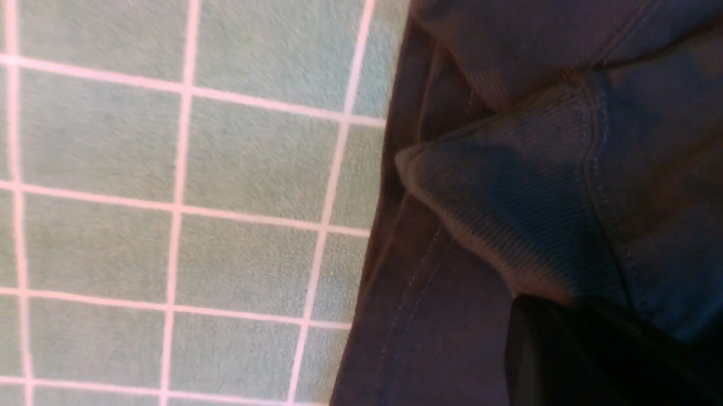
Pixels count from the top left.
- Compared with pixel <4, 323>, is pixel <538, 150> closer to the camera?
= yes
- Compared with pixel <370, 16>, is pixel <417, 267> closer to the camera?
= no
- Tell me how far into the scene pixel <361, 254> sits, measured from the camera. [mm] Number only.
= 178
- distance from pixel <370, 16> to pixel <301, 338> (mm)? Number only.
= 115
